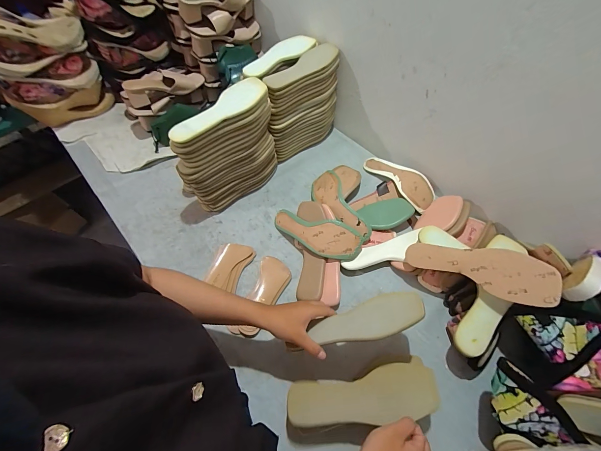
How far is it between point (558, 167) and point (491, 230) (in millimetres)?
170

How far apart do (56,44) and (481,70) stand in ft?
4.313

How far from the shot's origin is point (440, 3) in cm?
50.4

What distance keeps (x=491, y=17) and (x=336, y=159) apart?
0.454 metres

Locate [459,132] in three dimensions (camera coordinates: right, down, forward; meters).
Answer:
(0.353, -0.206, 0.604)

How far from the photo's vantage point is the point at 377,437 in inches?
15.09

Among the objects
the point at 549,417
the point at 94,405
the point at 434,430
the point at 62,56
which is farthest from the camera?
the point at 62,56

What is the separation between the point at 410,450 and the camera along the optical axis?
371 mm

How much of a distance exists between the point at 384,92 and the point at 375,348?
61.7 centimetres

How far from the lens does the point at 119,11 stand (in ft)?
2.597

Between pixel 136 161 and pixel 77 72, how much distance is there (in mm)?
553

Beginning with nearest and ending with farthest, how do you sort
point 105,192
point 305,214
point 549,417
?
point 549,417 → point 305,214 → point 105,192

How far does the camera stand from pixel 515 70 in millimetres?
470

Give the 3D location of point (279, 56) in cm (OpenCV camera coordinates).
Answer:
(-5.5, -44.9, 73.0)

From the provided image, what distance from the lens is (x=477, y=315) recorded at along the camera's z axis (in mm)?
496

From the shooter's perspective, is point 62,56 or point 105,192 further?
point 62,56

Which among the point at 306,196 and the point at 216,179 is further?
the point at 306,196

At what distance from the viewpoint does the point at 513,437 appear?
1.307 feet

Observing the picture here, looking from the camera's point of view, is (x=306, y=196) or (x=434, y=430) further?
(x=306, y=196)

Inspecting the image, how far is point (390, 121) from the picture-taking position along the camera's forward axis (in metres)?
0.746

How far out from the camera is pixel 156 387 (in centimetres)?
21.7

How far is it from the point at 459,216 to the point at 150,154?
0.864 metres

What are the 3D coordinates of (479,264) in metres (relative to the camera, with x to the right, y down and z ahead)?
(0.331, 0.071, 0.502)
